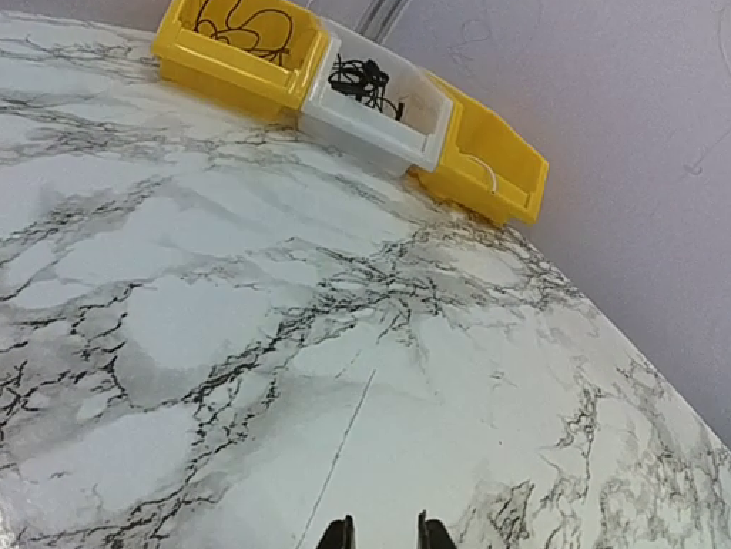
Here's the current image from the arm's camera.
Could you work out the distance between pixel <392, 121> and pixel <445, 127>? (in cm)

4.9 cm.

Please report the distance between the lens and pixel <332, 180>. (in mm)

331 mm.

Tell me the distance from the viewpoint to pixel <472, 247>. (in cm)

37.3 cm.

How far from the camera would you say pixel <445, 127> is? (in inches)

15.2 in.

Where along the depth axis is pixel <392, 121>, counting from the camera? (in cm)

36.9 cm.

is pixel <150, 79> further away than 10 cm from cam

Yes.

